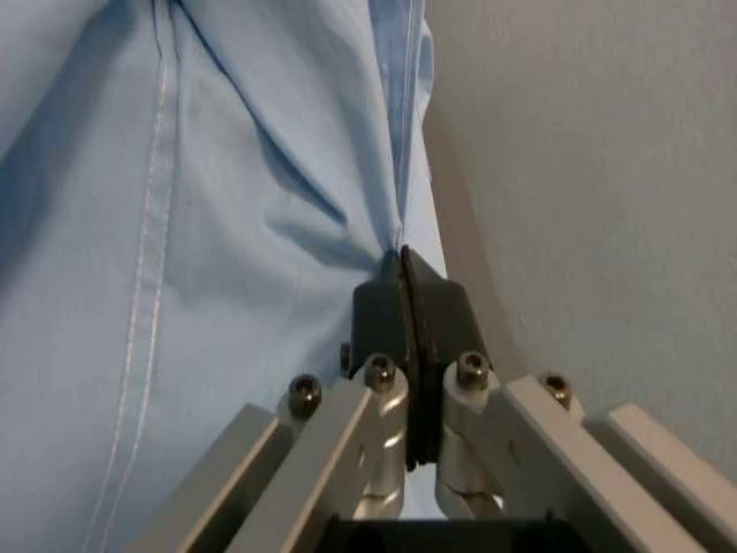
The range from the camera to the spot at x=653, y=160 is 0.334 m.
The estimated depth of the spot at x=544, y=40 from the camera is 0.392 m.
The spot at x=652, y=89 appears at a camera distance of 0.334 m.
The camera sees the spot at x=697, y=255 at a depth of 0.316 m.
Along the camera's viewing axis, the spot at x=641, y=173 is 0.340 m out.
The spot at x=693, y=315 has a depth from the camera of 0.318 m.
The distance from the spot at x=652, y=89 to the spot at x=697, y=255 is 0.117 m.
